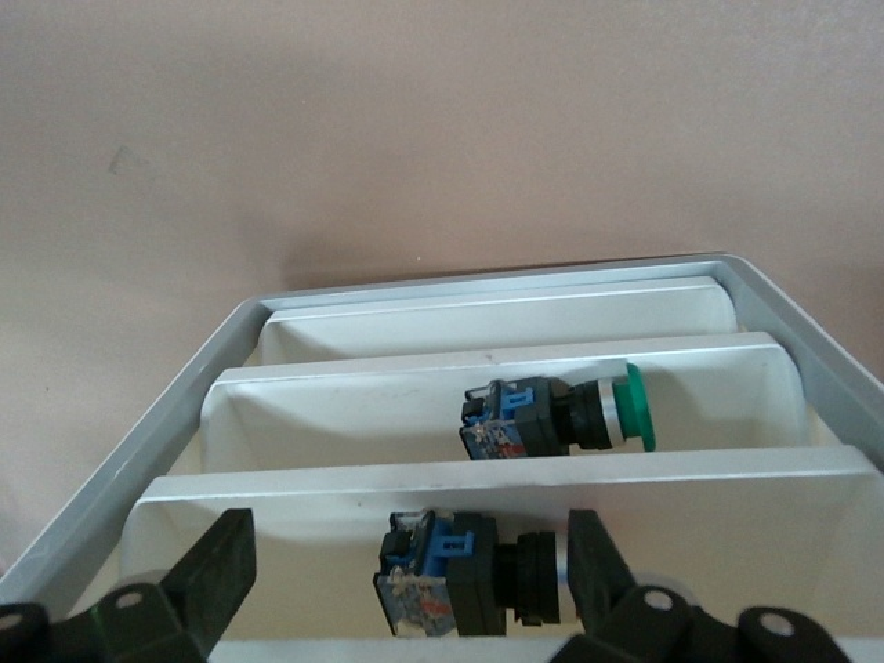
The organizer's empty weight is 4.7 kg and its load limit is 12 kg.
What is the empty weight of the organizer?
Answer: 4.7 kg
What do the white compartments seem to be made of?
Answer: They seem to be made of smooth, rigid plastic.
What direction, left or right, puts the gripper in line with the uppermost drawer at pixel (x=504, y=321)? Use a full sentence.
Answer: To bring the tool in line with the uppermost drawer at pixel (x=504, y=321), nudge it right.
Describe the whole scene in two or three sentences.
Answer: A grey-framed organizer with white compartments sits against a plain tan surface. Two push-button switch assemblies with black and blue bodies lie in separate compartments, and one has a visible green cap. Two black gripper fingers reach in from the bottom of the view.
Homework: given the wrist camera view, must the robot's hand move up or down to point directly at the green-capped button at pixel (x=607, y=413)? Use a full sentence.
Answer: Going by the hand-eye camera, the hand must shift toward the green-capped button at pixel (x=607, y=413) up.
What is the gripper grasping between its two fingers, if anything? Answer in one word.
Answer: Nothing
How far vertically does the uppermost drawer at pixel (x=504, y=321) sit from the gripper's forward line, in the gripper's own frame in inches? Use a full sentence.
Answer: Viewed through the wrist-mounted camera, the uppermost drawer at pixel (x=504, y=321) is displaced vertically from the gripper's boresight by 2.3 inches up.
